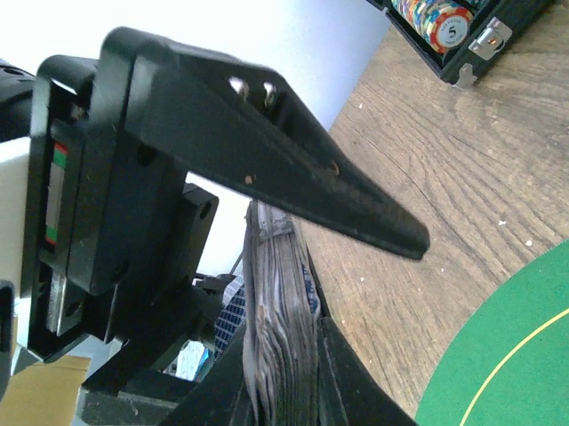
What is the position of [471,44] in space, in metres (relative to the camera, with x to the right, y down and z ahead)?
(0.157, -0.140, 0.285)

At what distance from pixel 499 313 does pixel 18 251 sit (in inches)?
10.93

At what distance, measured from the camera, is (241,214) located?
0.748 m

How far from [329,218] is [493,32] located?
287 mm

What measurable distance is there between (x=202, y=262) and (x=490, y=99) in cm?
66.7

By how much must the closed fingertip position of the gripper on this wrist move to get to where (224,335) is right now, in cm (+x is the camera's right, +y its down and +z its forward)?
(-2.6, 1.7, 5.1)

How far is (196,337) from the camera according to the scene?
0.152 m

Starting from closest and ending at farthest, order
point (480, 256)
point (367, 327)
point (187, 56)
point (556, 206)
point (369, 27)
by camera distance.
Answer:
point (187, 56), point (556, 206), point (480, 256), point (367, 327), point (369, 27)

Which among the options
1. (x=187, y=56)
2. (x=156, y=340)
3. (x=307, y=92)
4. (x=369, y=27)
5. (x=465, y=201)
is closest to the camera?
(x=187, y=56)

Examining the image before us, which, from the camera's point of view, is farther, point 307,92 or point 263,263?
point 307,92

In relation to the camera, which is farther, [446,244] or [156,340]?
[446,244]

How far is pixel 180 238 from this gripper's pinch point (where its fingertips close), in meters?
0.065

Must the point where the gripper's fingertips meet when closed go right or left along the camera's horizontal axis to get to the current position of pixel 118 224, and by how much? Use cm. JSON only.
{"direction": "left", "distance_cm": 4.7}

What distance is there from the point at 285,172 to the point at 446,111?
0.328m

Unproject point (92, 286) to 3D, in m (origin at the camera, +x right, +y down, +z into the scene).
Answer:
(-0.054, 0.021, 0.098)

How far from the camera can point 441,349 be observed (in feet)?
0.905

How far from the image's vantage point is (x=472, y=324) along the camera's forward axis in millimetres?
258

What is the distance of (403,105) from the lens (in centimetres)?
41.5

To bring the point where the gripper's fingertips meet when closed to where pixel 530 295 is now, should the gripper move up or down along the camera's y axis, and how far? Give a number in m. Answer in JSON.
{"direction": "down", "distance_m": 0.020}

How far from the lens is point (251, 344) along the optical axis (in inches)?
2.84

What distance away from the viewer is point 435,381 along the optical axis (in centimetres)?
27.1

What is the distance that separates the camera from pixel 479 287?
26.3cm

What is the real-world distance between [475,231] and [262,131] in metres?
0.262

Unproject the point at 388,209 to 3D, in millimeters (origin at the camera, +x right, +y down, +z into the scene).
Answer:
(27, -1, 88)

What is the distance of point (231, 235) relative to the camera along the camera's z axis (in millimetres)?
781

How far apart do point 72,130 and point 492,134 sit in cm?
31.3
